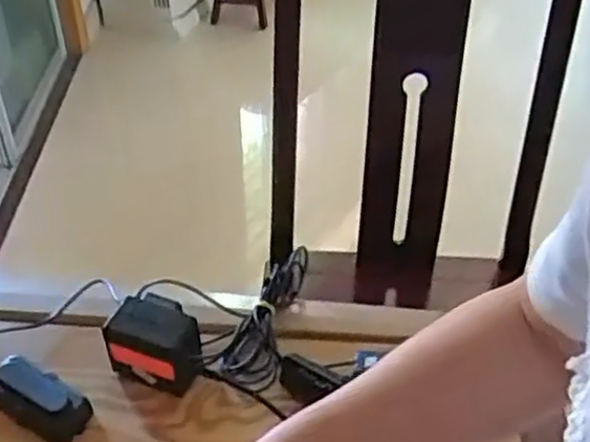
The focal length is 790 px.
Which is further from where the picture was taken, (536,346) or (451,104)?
(451,104)

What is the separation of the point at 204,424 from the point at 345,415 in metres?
0.253

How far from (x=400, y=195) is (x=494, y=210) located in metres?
0.159

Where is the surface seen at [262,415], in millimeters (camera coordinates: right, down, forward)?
(-30, 176, 702)

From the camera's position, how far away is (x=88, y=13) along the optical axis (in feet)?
8.183

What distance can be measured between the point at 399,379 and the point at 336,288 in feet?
2.781

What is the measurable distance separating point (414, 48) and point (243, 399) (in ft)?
2.124

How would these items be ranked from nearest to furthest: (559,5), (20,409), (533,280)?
(533,280) → (20,409) → (559,5)

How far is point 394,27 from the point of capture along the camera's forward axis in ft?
3.700

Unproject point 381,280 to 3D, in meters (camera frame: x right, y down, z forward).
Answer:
(0.146, 0.101, 1.344)

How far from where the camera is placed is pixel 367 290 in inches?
53.16

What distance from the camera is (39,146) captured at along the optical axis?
8.086ft

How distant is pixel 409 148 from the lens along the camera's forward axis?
125.3 centimetres

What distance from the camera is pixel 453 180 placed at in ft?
4.230

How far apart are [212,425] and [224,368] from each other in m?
0.057

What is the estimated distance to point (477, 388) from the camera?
48.2cm

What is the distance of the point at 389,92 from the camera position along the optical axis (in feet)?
3.932

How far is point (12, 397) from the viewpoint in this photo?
690 millimetres

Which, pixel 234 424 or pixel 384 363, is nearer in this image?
pixel 384 363

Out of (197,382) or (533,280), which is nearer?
(533,280)

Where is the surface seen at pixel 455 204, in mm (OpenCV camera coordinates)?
(259, -25, 1309)

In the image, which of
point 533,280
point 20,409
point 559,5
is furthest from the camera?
point 559,5

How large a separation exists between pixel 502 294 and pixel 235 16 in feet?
8.268
